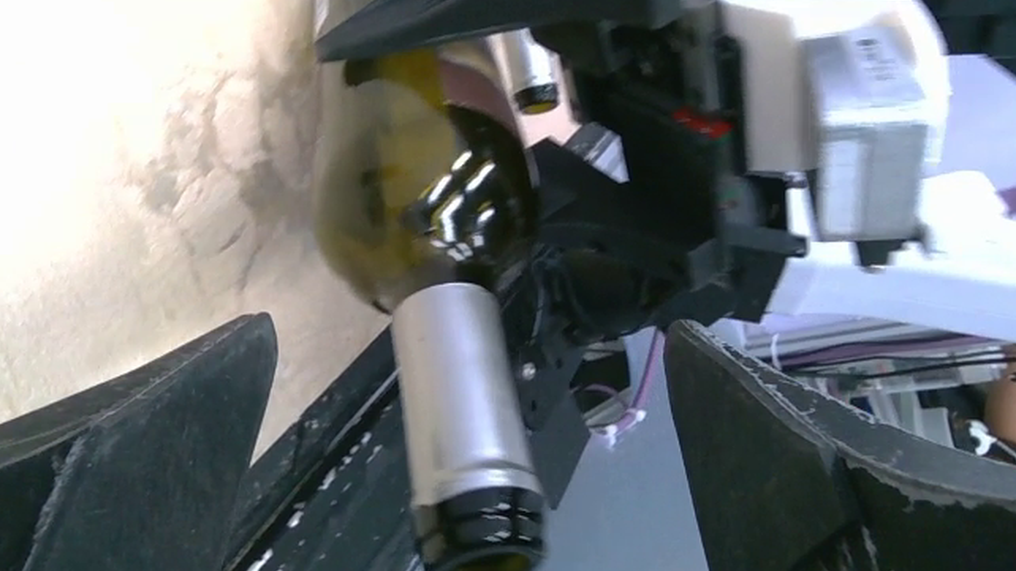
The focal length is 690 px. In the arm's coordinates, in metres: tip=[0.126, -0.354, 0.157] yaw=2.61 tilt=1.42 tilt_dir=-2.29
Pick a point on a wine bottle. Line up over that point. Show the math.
Wine bottle: at (426, 207)
Going straight down, the gripper lands at: (143, 421)
Error right in the image ≈ 0.013 m
Error up in the image ≈ 0.047 m
Image right, in the arm's axes = (cos(yaw), sin(yaw)) = (cos(2.61), sin(2.61)) = (-0.862, 0.507)
Image up, in the arm's axes = (-sin(yaw), cos(yaw)) = (-0.507, -0.862)
Move = error right × image right + error up × image up = 0.013 × (-0.862, 0.507) + 0.047 × (-0.507, -0.862) = (-0.035, -0.034) m
Goal = tip + move = (0.126, -0.354) + (-0.035, -0.034) = (0.091, -0.388) m
Length of the move = √((-0.035)² + (-0.034)²) = 0.049 m
Lined up to begin with (within 0.02 m)? 0.049 ≥ 0.02, so no
